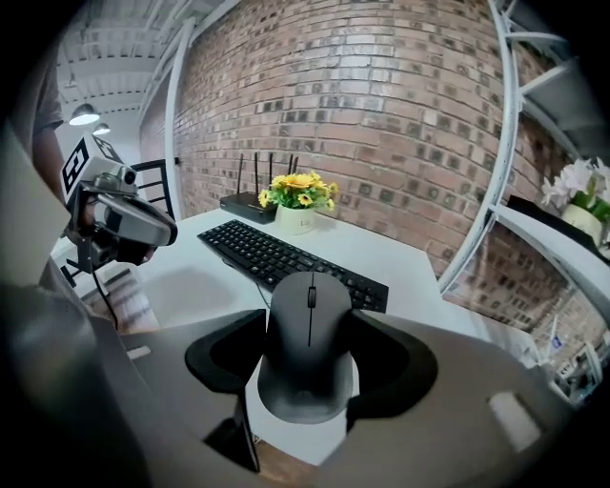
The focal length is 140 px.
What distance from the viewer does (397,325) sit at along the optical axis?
2.62 inches

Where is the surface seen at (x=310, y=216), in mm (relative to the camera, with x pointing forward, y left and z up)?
(431, -11, 69)

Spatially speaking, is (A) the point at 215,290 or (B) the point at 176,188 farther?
(B) the point at 176,188

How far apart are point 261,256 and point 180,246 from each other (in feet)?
0.78

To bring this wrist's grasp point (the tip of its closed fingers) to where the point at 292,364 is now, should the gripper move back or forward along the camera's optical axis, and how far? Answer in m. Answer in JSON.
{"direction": "back", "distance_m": 0.023}

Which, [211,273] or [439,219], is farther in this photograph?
[439,219]

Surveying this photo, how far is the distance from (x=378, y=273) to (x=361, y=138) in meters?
0.44

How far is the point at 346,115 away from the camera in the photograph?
1.341 feet

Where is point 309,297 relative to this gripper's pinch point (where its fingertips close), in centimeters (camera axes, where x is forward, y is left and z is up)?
(0.3, -0.9, 0.7)

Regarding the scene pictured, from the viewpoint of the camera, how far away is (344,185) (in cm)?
51.9

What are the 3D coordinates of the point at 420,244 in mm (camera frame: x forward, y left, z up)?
(454, -427, -19)

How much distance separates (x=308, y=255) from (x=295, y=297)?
0.19 meters

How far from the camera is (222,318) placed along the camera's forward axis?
7.9 cm

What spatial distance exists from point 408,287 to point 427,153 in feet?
1.37

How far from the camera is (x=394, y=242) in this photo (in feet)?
1.57

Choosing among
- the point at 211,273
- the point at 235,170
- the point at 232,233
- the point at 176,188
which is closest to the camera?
the point at 211,273

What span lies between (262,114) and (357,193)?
0.59 m

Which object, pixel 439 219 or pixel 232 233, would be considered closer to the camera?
pixel 232 233

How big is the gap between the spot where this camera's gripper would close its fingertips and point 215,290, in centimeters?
19.6

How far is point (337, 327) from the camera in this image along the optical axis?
0.10 metres

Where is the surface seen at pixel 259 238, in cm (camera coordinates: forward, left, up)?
(32.9, 11.0, 0.2)

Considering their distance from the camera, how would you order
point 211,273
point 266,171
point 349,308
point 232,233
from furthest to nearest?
point 266,171
point 232,233
point 211,273
point 349,308

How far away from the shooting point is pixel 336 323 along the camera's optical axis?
0.10 metres

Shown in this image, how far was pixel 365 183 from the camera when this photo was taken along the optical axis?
0.48 meters

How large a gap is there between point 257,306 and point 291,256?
11.5cm

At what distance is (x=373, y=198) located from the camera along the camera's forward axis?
48.6cm

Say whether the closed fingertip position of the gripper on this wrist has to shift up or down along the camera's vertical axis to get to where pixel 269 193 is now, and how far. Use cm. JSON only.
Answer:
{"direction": "up", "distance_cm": 17.0}
